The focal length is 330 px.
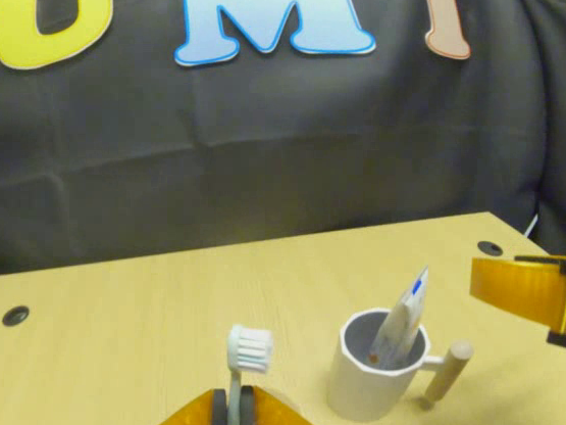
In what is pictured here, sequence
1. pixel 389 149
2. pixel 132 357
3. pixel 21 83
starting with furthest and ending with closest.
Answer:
1. pixel 389 149
2. pixel 21 83
3. pixel 132 357

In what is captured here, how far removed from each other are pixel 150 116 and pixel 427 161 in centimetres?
67.2

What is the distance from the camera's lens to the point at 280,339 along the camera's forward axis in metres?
0.41

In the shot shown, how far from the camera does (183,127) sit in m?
0.63

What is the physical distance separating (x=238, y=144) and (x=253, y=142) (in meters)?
0.03

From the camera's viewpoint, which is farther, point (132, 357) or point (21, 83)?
point (21, 83)

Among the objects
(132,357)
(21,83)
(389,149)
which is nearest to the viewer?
(132,357)

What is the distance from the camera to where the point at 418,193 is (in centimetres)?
81.9

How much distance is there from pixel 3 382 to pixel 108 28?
2.510 ft

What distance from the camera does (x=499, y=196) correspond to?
902 mm

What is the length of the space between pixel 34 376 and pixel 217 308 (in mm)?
314

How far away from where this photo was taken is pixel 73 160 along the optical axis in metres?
0.59

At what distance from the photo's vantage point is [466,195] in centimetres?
86.5

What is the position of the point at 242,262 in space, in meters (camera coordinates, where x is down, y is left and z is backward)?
(0.105, 0.076, -0.603)

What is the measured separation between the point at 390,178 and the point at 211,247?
1.539 ft

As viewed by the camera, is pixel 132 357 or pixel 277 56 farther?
pixel 277 56

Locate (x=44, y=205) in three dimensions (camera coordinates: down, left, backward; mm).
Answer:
(-38, 531, -595)

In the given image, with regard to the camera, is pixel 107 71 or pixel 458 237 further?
pixel 458 237

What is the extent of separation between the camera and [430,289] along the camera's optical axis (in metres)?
0.51

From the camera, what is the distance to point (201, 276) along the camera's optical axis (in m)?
0.56

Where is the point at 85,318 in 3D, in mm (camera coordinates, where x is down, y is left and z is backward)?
(190, 323, -437)

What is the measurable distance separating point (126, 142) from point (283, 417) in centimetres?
65.2

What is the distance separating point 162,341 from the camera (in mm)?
400
